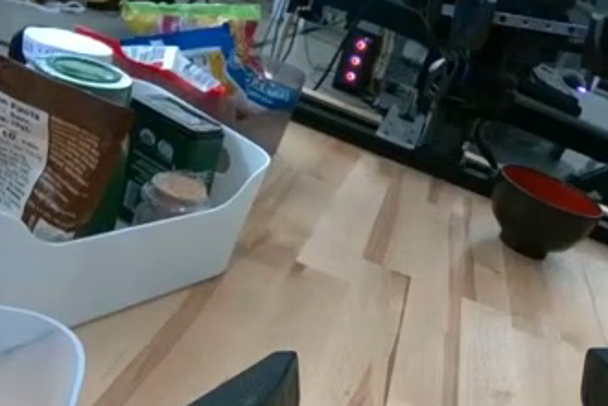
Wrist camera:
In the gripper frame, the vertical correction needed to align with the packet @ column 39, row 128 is 24 mm up.
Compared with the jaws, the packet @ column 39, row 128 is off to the left.
